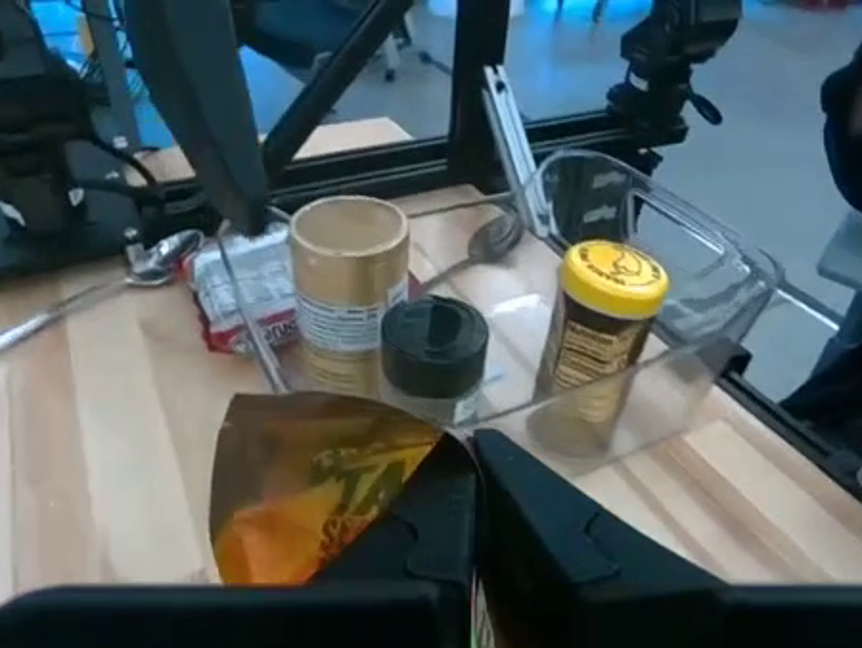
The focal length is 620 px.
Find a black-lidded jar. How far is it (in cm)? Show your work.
Position in the image: (435, 349)
Edge pixels: (382, 360), (483, 360)
Size in the image = 483 - 382 = 101 px
Actual size ≈ 4.1 cm
Distance = focal length × actual size / size in the image = 620 × 4.1 / 101 = 25.2 cm
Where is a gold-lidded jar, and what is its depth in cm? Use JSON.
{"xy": [600, 346], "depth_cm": 28.8}
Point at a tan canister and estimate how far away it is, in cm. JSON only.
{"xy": [351, 288], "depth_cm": 29.7}
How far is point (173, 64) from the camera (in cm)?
10.2
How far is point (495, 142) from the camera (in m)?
0.561
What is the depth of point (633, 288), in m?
0.277
